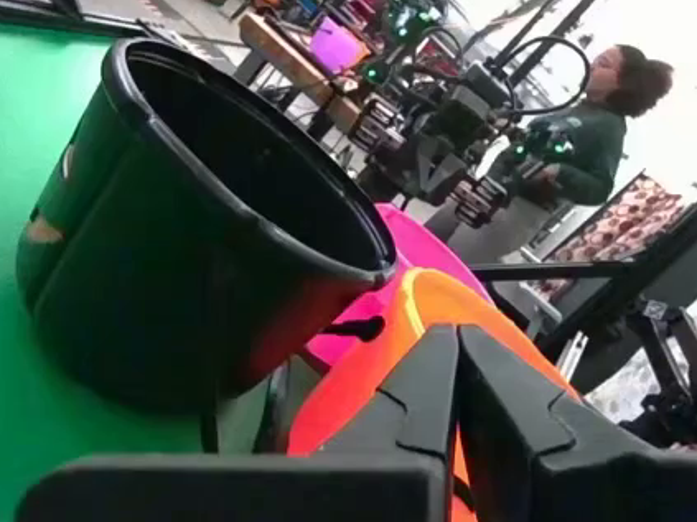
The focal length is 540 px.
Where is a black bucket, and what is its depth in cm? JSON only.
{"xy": [208, 242], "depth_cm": 21.7}
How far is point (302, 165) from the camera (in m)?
0.367
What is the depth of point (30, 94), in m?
0.422
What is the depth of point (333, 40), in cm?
207.9
